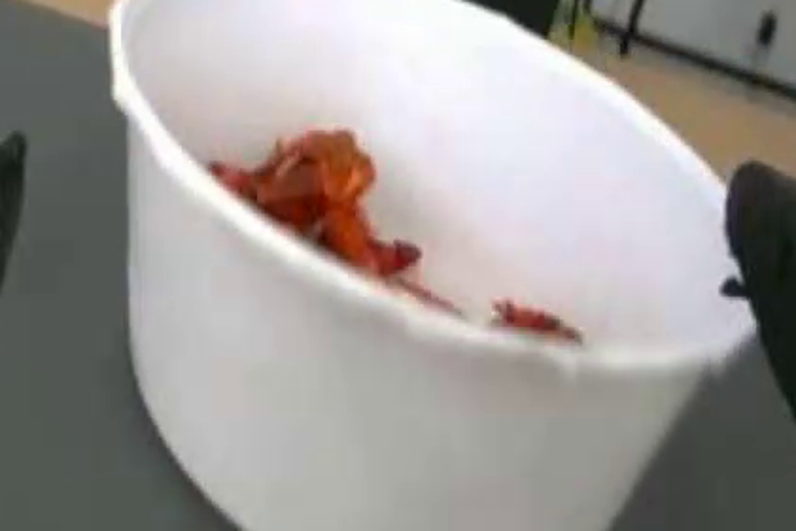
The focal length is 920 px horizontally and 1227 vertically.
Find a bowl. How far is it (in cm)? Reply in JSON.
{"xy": [398, 341], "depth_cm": 23.9}
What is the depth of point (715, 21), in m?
2.985
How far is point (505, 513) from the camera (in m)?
0.265
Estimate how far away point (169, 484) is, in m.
0.302
